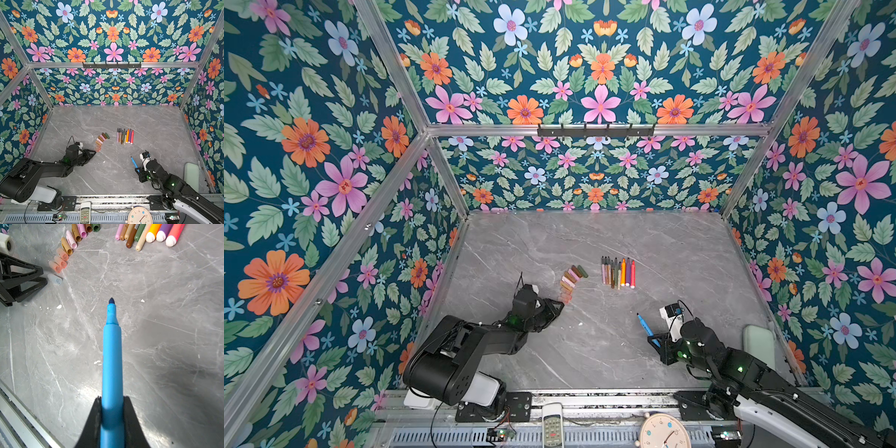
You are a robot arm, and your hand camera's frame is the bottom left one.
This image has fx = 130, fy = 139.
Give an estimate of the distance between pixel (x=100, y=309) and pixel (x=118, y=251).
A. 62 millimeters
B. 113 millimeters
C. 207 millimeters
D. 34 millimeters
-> B
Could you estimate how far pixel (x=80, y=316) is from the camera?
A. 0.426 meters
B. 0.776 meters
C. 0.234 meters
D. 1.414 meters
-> C
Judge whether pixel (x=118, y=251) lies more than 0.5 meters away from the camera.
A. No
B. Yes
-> A
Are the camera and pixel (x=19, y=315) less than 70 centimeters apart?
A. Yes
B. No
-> A
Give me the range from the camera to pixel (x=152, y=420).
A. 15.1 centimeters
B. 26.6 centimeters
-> A
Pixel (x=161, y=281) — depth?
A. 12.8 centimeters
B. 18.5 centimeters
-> B
